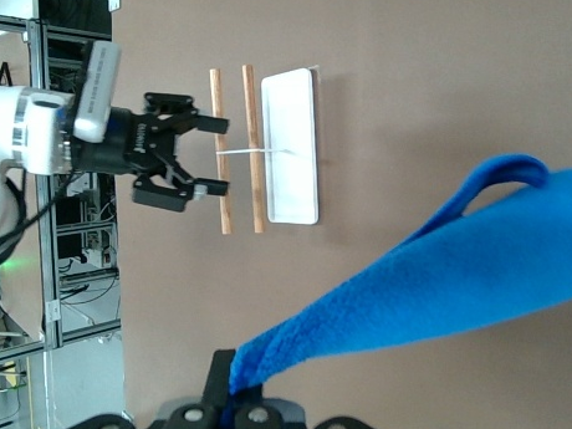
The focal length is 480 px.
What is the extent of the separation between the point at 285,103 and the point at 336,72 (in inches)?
4.07

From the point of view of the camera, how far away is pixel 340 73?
69.3 cm

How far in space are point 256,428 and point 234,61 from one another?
81.1 cm

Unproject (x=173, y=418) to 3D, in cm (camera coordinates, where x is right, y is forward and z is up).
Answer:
(-2.8, 11.8, -5.0)

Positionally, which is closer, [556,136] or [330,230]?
[556,136]

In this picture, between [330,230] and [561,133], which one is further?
[330,230]

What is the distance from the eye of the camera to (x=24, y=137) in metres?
0.452

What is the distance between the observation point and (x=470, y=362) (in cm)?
59.9

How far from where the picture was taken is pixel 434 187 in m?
0.611

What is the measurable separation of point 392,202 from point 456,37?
21.9 cm

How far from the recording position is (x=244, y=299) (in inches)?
35.33

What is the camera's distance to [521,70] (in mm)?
523

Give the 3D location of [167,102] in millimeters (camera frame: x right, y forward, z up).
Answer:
(-143, 571, 134)

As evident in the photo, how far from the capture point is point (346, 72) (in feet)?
2.250

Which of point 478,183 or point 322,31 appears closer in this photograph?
point 478,183

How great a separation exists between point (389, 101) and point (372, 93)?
0.099 feet

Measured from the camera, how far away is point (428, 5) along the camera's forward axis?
0.590 m

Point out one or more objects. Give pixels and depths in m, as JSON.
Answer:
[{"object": "rack", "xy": [287, 148], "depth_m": 0.769}, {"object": "towel", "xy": [469, 265], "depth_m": 0.178}]
